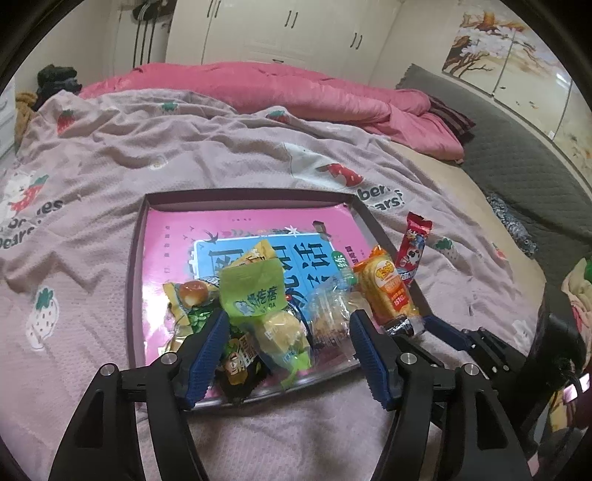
farther from lens, pixel (167, 84) or pixel (403, 84):
pixel (403, 84)
closer to viewer pixel (428, 145) vs pixel (194, 315):
pixel (194, 315)
distance camera to pixel (128, 172):
26.9 centimetres
distance to pixel (243, 96) minus distance to pixel (259, 166):
14.1 centimetres
